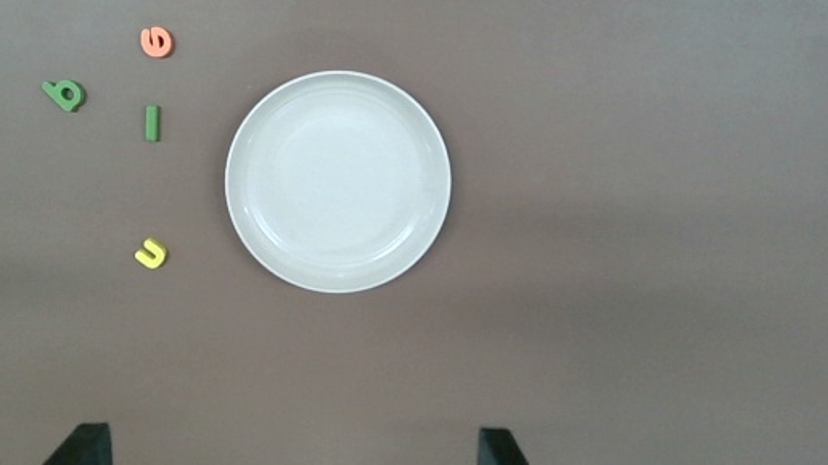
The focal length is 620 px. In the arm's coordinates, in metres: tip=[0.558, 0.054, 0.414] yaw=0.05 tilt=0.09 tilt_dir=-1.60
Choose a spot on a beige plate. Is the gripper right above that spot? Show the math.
Beige plate: at (338, 182)
Going straight down, the gripper lands at: (328, 186)
Error right in the picture ≈ 0.009 m
Error up in the picture ≈ 0.004 m
Picture right, in the arm's axes = (cos(yaw), sin(yaw)) = (cos(0.05), sin(0.05)) = (0.999, 0.050)
Picture up, in the arm's axes = (-sin(yaw), cos(yaw)) = (-0.050, 0.999)
Move = error right · picture right + error up · picture up = 0.009 · (0.999, 0.050) + 0.004 · (-0.050, 0.999) = (0.009, 0.004) m
Target = tip + move = (0.558, 0.054) + (0.009, 0.004) = (0.567, 0.058) m
Length of the move = √(0.009² + 0.004²) = 0.010 m
Lined up (within 0.02 m)? 0.010 < 0.02, so yes
